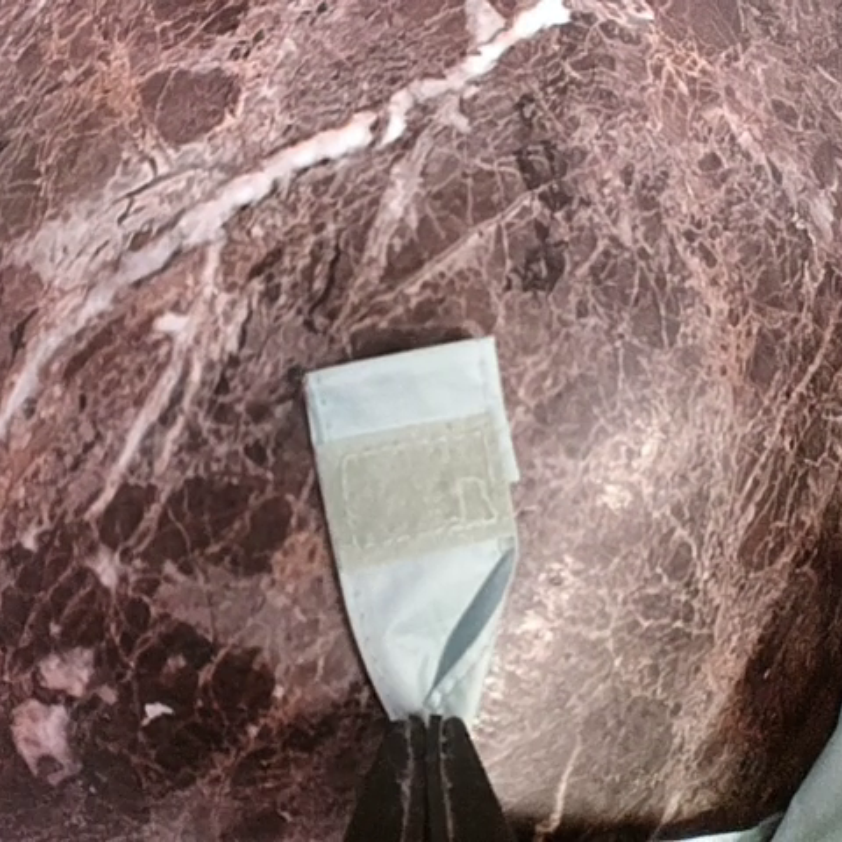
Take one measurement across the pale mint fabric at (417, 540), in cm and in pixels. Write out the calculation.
Real size ≈ 3.0 cm
Endpoints: (335, 556), (512, 523)
Size in pixels = √((512 - 335)² + (556 - 523)²) = 180 px
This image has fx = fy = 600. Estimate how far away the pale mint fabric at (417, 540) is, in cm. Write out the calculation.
Distance from the camera = focal length · real size / size in pixels = 600 · 3.0 / 180 = 10.0 cm
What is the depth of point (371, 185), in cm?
9.5
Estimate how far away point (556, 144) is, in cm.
10.3
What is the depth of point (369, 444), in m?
0.094
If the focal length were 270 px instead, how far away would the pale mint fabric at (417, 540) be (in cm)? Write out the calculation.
Distance from the camera = focal length · real size / size in pixels = 270 · 3.0 / 180 = 4.5 cm
